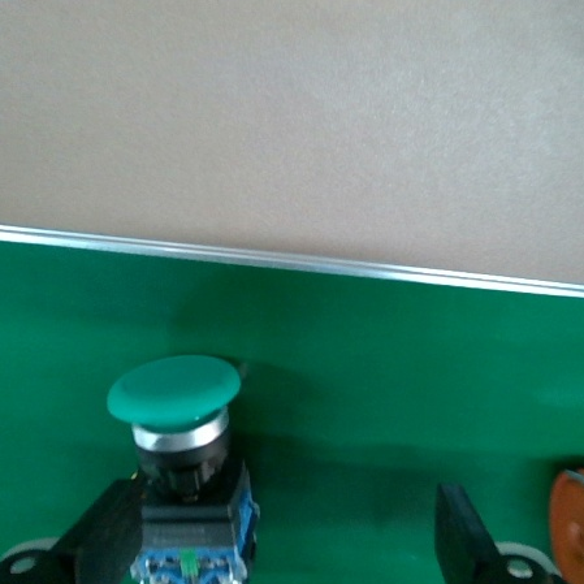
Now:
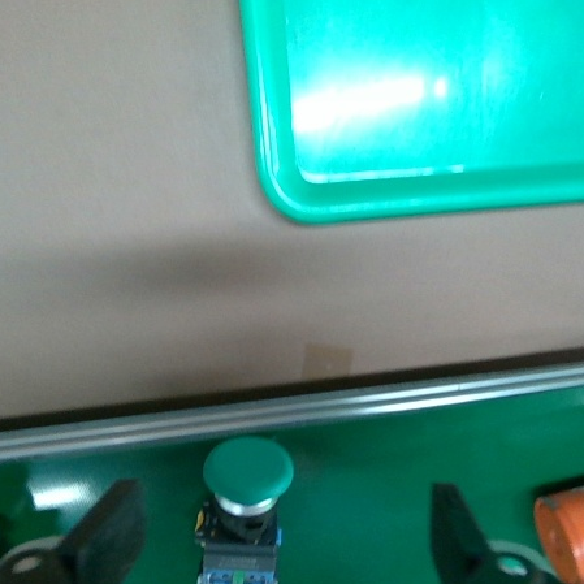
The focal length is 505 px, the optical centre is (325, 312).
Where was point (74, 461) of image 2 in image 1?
[343, 287]
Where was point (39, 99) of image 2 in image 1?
out of view
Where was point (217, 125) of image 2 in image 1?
out of view
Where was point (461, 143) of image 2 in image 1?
out of view
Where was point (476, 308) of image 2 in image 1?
out of view
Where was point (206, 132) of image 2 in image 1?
out of view
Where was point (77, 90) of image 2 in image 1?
out of view
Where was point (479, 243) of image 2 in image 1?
out of view
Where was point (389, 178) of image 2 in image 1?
out of view
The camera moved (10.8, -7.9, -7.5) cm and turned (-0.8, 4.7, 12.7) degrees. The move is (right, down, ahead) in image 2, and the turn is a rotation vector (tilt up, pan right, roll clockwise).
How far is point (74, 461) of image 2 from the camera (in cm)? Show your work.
In image 1: (343, 287)
Lens distortion: small
Without the rotation = (343, 287) rotated by (0.8, -4.7, -12.7) degrees = (295, 281)
Parallax in x = 295 - 74 = 221 px
Pixels from centre = 295 - 325 = -30 px
Depth = (focal length * move right - pixels from centre * move ahead) / parallax = (505 * 10.8 - (-30) * (-7.5)) / 221 = (5454 - 225) / 221 = 5229 / 221 = 23.7 cm
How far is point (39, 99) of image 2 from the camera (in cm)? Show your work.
In image 1: out of view, so can't triangulate
Estimated depth ~ 25.7 cm
